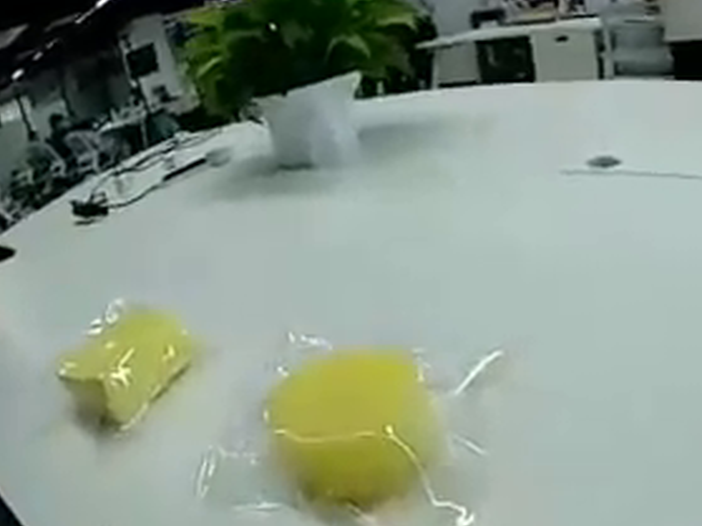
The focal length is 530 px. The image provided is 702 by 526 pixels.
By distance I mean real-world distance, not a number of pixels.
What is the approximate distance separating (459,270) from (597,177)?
22.6 cm

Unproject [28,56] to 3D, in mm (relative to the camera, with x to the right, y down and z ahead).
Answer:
(-3798, -2463, 5022)

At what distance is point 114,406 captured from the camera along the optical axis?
33.2 centimetres

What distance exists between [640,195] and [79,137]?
5.994 meters

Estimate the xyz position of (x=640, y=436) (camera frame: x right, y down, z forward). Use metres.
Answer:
(0.136, 0.081, 0.213)

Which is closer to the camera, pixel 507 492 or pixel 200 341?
pixel 507 492

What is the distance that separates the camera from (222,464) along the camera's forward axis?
0.924 feet

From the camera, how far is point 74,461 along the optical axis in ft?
1.045

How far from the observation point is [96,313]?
55.1 cm

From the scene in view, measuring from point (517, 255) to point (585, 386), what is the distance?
0.535ft

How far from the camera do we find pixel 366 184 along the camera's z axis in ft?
2.212

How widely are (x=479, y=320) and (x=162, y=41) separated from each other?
20.847ft

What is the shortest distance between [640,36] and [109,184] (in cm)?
281.5

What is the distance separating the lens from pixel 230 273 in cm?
53.2

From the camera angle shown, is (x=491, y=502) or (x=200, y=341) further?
(x=200, y=341)

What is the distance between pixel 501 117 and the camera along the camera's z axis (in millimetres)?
843

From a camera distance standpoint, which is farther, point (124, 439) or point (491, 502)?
point (124, 439)

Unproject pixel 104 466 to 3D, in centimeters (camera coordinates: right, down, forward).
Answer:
(-16.7, 12.9, 30.6)

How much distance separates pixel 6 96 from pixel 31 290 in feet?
19.048

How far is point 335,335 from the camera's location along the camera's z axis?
0.370 m

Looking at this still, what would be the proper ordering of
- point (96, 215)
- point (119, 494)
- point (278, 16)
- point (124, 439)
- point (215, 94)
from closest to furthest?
point (119, 494), point (124, 439), point (278, 16), point (215, 94), point (96, 215)

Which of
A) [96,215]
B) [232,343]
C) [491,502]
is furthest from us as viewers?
[96,215]

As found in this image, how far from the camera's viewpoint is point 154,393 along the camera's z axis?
358 mm
